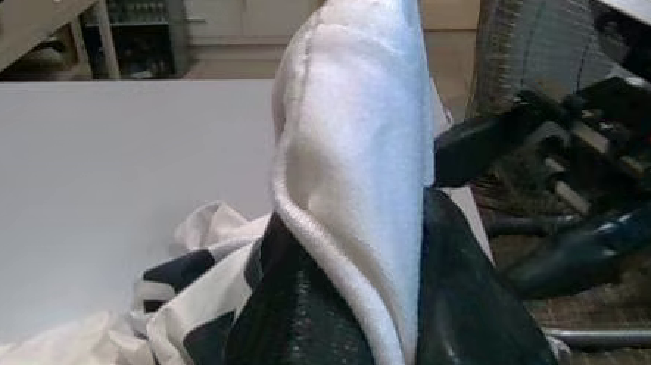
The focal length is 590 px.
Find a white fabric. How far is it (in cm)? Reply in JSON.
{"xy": [351, 171], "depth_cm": 6.7}
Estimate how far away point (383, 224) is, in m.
0.07
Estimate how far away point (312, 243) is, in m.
0.06
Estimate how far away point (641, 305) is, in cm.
77.7
